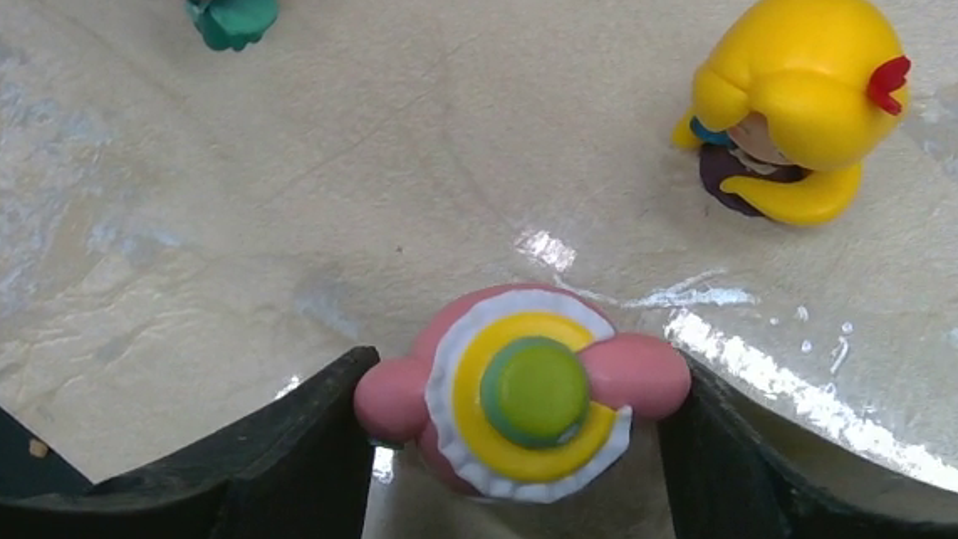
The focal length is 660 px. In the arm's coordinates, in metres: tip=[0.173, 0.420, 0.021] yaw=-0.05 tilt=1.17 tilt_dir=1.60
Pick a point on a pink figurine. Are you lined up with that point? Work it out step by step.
Pink figurine: at (517, 393)
Going straight down, the gripper lands at: (519, 365)
Gap right in the image: about 0.008 m
Gap up in the image: about -0.013 m
Image right, in the arm's axes = (cos(yaw), sin(yaw)) = (cos(-0.05), sin(-0.05)) = (0.999, -0.050)
Image up, in the arm's axes = (-sin(yaw), cos(yaw)) = (0.050, 0.999)
Move = gap right * image right + gap up * image up = 0.008 * (0.999, -0.050) + (-0.013) * (0.050, 0.999) = (0.007, -0.013) m
New position = tip + move = (0.173, 0.420) + (0.007, -0.013) = (0.180, 0.407) m
Distance to move = sqrt(0.007^2 + (-0.013)^2) = 0.015 m
Lined up (within 0.02 m)? 0.015 < 0.02, so yes
